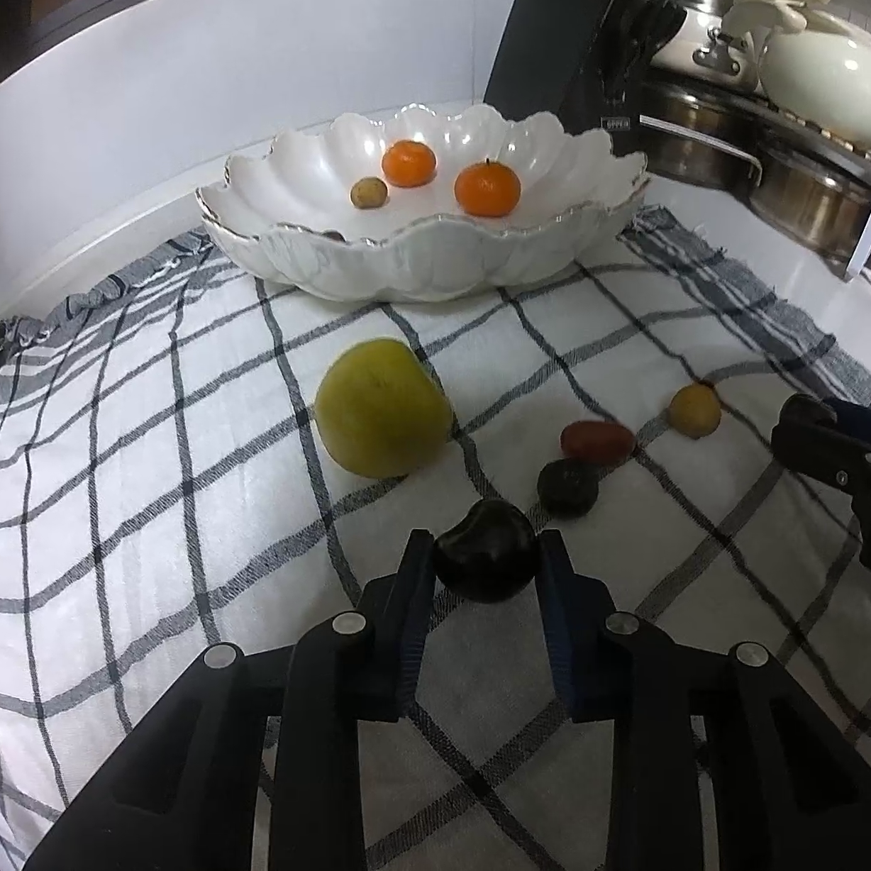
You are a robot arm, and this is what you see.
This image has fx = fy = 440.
**Question:** Want the checked cloth seen at (136, 498) farther from the image centre? Push it from which side, right or left?
**Answer:** Right

**Question:** If the robot must push one through a tight opening, which is the safer choice, the small yellow fruit seen at (696, 411) or the yellow-green fruit seen at (384, 418)?
**Answer:** The small yellow fruit

